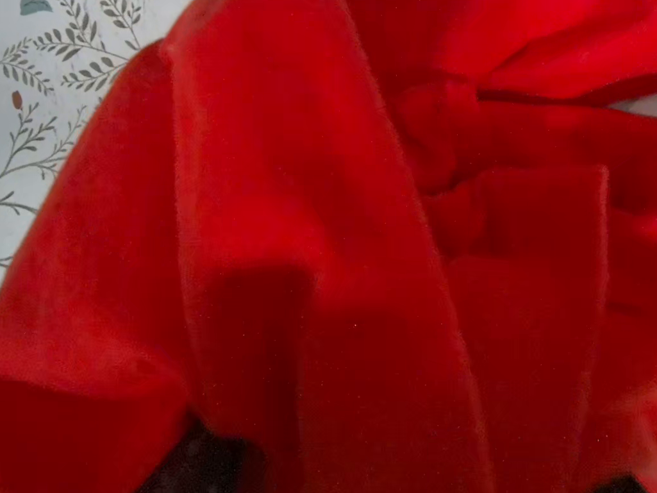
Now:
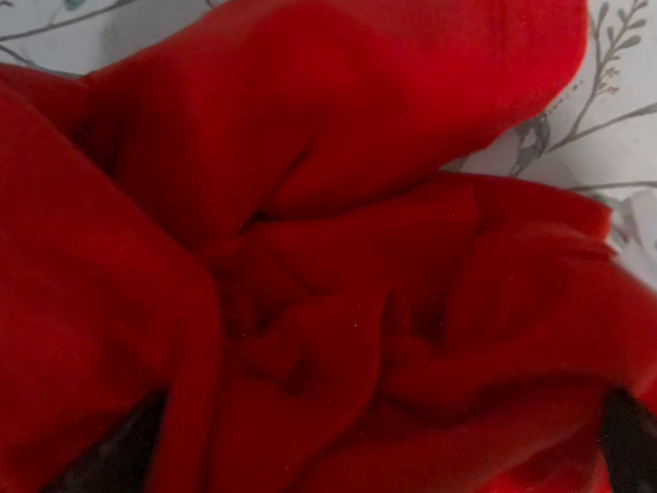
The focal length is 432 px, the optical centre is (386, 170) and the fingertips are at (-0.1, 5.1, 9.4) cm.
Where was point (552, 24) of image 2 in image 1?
out of view
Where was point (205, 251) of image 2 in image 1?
[429, 98]
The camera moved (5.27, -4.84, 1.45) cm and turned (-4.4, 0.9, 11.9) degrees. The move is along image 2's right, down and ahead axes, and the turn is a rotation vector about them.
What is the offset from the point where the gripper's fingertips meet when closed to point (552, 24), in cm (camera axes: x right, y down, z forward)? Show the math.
Same point in image 1: out of view, so can't triangulate
Depth ≈ 10.0 cm
Right of the camera ≈ 3.9 cm
Down from the camera ≈ -3.1 cm
From the fingertips = (right, down, depth) − fingertips = (3.9, -3.1, 10.0) − (-0.1, 5.1, 9.4) = (4.0, -8.2, 0.6) cm
Would the fingertips close on that exact spot? no
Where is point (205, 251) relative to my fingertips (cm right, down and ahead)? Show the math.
Same point in image 1: (429, 98)
Lens distortion: small
Without the rotation = (429, 98) rotated by (4.4, -0.9, -11.9) degrees = (403, 57)
Disparity in x = 403 − 205 = 198 px
Pixels from centre = 403 − 386 = 17 px
Depth = (focal length × move right − pixels from centre × move ahead) / disparity = (432 × 5.27 − 17 × 1.45) / 198 = (2276.64 − 24.65) / 198 = 2251.99 / 198 = 11.4 cm
Right of the camera = (x − centre x) × depth / focal length = (205 − 386) × 11.4 / 432 = -4.8 cm
Down from the camera = (y − centre y) × depth / focal length = (251 − 170) × 11.4 / 432 = 2.1 cm
From the fingertips = (right, down, depth) − fingertips = (-4.8, 2.1, 11.4) − (-0.1, 5.1, 9.4) = (-4.7, -3.0, 2.0) cm
Would the fingertips close on that exact spot? no
